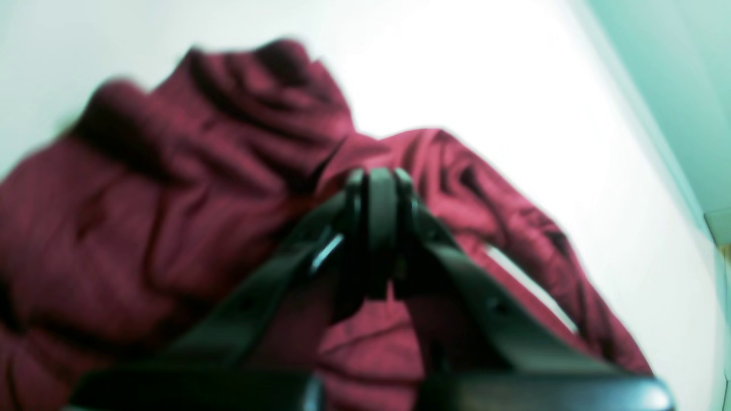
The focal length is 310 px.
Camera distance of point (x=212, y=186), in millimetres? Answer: About 141 millimetres.
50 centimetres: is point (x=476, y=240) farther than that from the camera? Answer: No.
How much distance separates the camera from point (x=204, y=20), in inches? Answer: About 6.2 inches.
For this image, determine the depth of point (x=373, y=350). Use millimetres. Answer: About 160 millimetres.
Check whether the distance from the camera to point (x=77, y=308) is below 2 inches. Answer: No.
